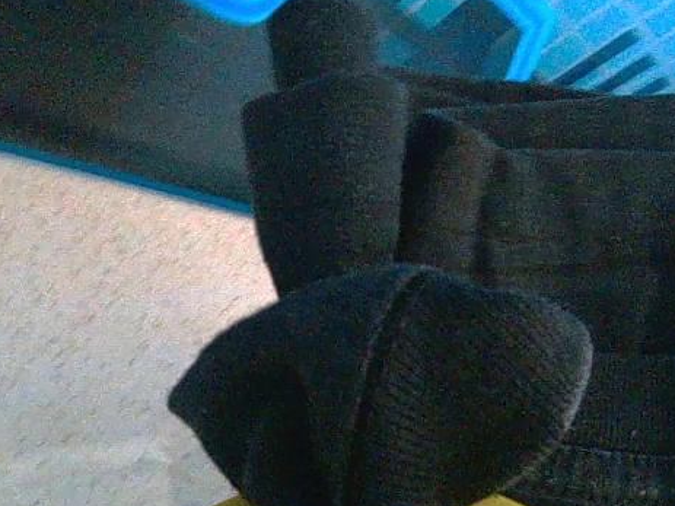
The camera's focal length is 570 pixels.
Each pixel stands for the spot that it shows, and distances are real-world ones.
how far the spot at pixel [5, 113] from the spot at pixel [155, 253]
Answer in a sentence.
The distance of the spot at pixel [5, 113] from the spot at pixel [155, 253] is about 4.7 in.

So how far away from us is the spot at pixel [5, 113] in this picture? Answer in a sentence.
From the lens, the spot at pixel [5, 113] is about 13.7 in away.

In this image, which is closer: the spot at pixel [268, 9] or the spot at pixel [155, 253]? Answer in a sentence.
Measured from the camera, the closer of the spot at pixel [268, 9] and the spot at pixel [155, 253] is the spot at pixel [268, 9].

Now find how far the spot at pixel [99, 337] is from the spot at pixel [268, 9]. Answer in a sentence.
The segment joining the spot at pixel [268, 9] and the spot at pixel [99, 337] has a length of 8.3 in.

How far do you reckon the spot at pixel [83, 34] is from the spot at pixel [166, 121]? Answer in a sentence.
The direct distance between the spot at pixel [83, 34] and the spot at pixel [166, 121] works out to 3.2 in.

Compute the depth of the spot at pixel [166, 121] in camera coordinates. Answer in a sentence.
The photo places the spot at pixel [166, 121] at a depth of 15.1 in.

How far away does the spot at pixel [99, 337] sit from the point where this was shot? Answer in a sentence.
In camera coordinates, the spot at pixel [99, 337] has a depth of 13.3 in.

